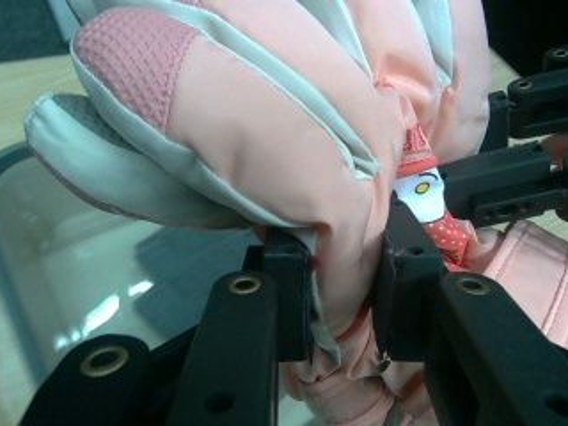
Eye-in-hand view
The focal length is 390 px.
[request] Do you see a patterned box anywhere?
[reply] Nope.
[request] Depth estimate for the glove at (261, 134), please. Answer in a sentence.
[reply] The distance between the camera and the glove at (261, 134) comes out to 7 cm.
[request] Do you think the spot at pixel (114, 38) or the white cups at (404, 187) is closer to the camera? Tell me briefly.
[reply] I can't spot any white cups.
[request] Camera-to-spot at pixel (359, 199) range? Answer in a sentence.
[reply] The scene depth at the spot at pixel (359, 199) is 8 cm.
